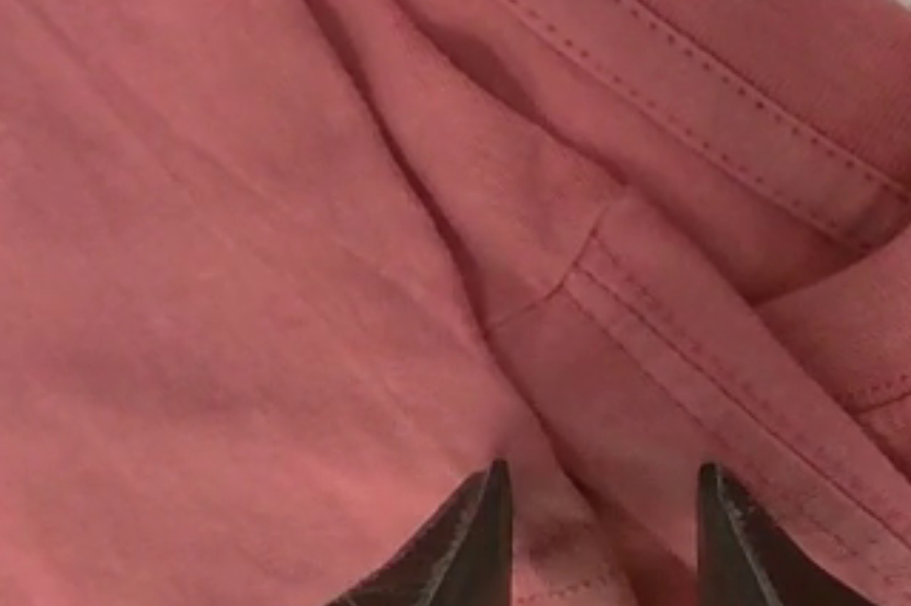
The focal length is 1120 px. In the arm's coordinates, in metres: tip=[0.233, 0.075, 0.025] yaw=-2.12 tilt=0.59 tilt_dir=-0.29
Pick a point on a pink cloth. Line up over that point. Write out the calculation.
Pink cloth: at (180, 200)
Going straight down, the gripper lands at: (606, 486)
Gap right in the image ≈ -0.060 m
Gap up in the image ≈ 0.038 m
Image right, in the arm's axes = (cos(yaw), sin(yaw)) = (cos(-2.12), sin(-2.12)) = (-0.522, -0.853)
Image up, in the arm's axes = (-sin(yaw), cos(yaw)) = (0.853, -0.522)
Move = gap right * image right + gap up * image up = -0.060 * (-0.522, -0.853) + 0.038 * (0.853, -0.522) = (0.064, 0.031) m
Target = tip + move = (0.233, 0.075) + (0.064, 0.031) = (0.297, 0.106) m
Distance to move = sqrt(0.064^2 + 0.031^2) = 0.071 m
Lined up before the move (within 0.02 m)? 0.071 >= 0.02, so no
